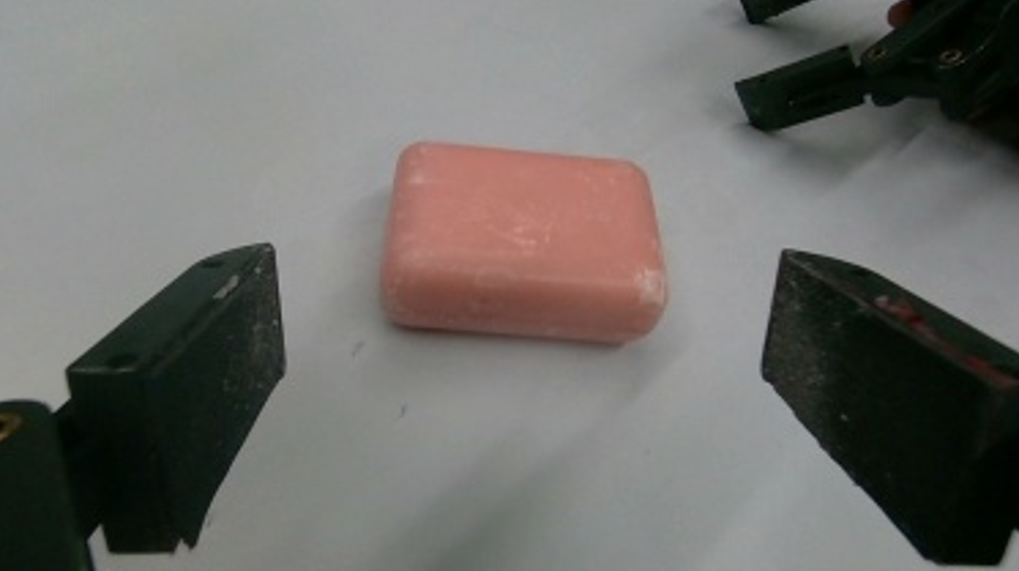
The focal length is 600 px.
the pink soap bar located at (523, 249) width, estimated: 7.3 cm
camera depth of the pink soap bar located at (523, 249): 15.5 cm
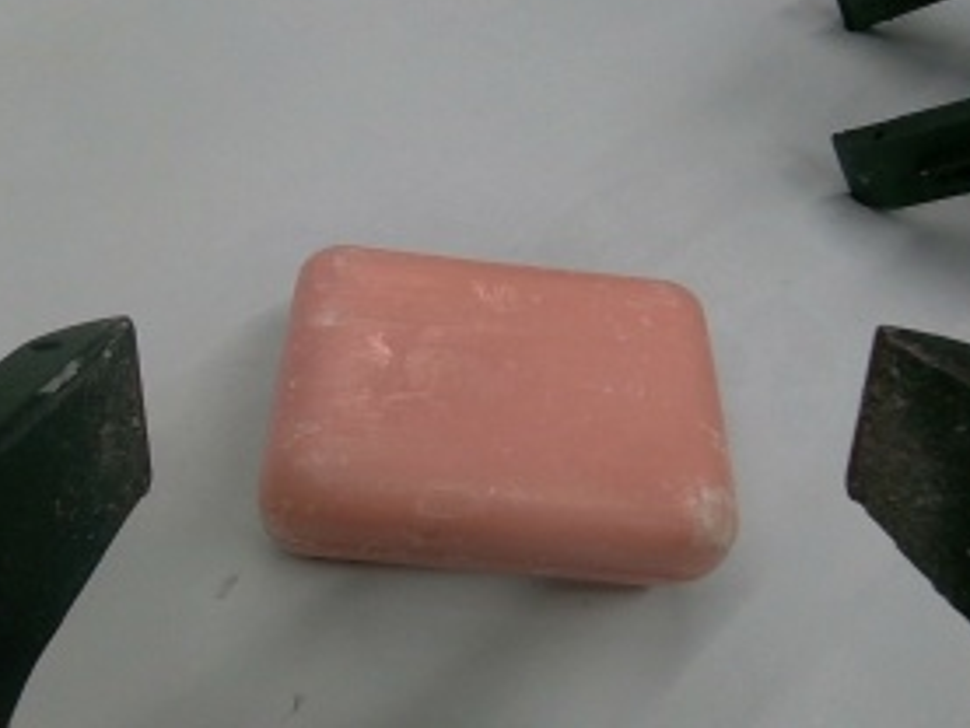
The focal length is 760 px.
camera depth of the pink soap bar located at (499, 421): 12.1 cm
